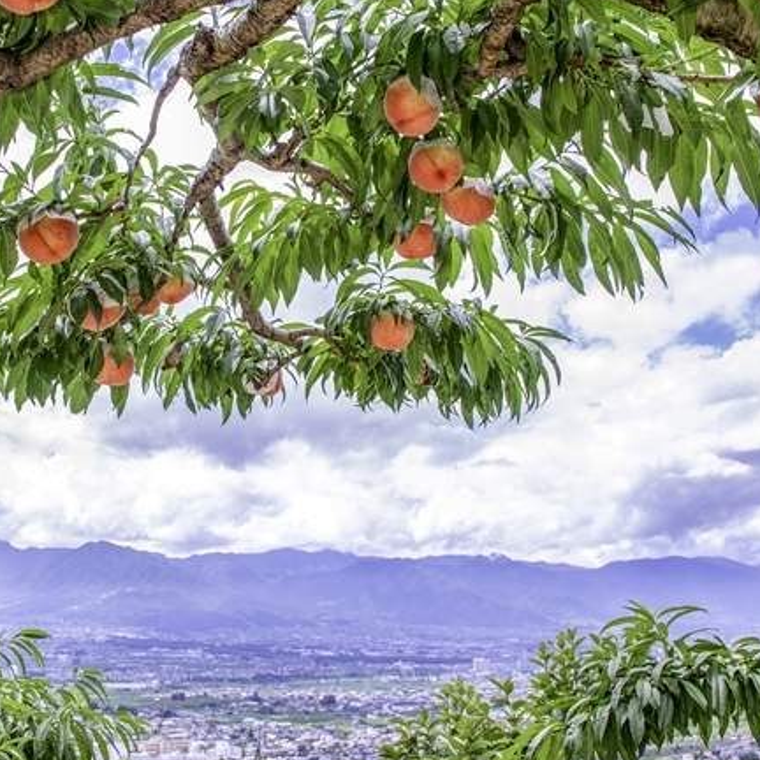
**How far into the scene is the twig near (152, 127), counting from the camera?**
~1.49 meters

